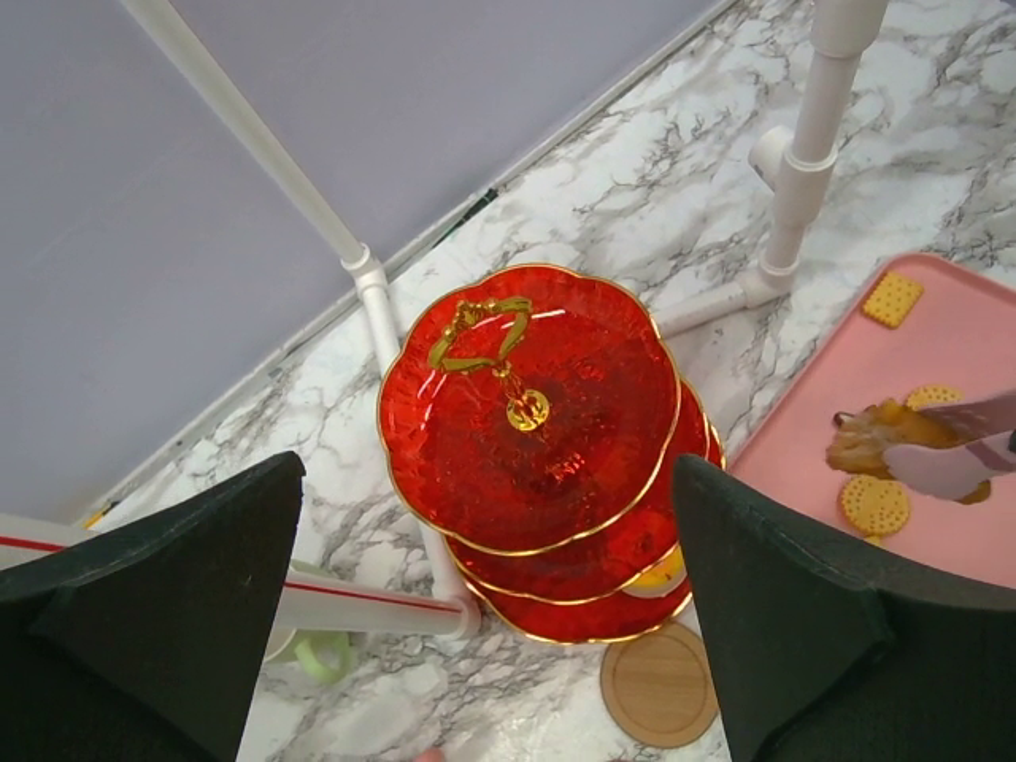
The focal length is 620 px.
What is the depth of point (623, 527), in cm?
38.3
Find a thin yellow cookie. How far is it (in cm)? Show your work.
Location: (873, 504)
Opposite edges: (840, 505), (908, 505)
Apparent size = 908 - 840 = 68 px
Actual size ≈ 4.9 cm
Distance from the camera = focal length * actual size / apparent size = 620 * 4.9 / 68 = 44.7 cm
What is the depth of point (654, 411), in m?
0.31
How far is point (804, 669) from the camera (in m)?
0.08
